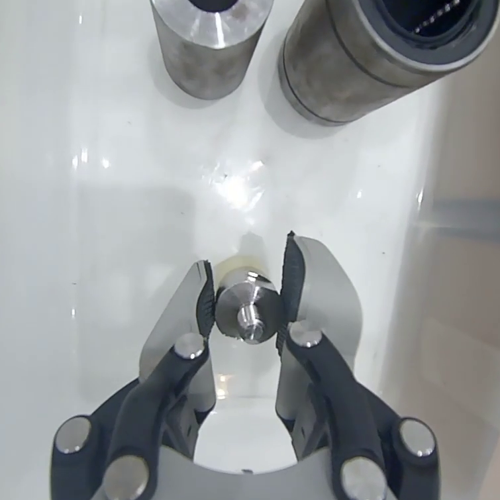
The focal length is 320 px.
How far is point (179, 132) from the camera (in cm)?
14.3
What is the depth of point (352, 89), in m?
0.104
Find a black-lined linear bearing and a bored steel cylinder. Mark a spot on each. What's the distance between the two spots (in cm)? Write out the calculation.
Black-lined linear bearing: at (377, 32), depth: about 7.9 cm
Bored steel cylinder: at (208, 11), depth: about 9.5 cm
Gap across the image: about 5.0 cm
Depth gap = 9.5 - 7.9 = 1.6 cm
Distance = sqrt(gap across the image^2 + depth gap^2) = sqrt(5.0^2 + 1.6^2) = 5.2 cm
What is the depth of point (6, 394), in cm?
15.3
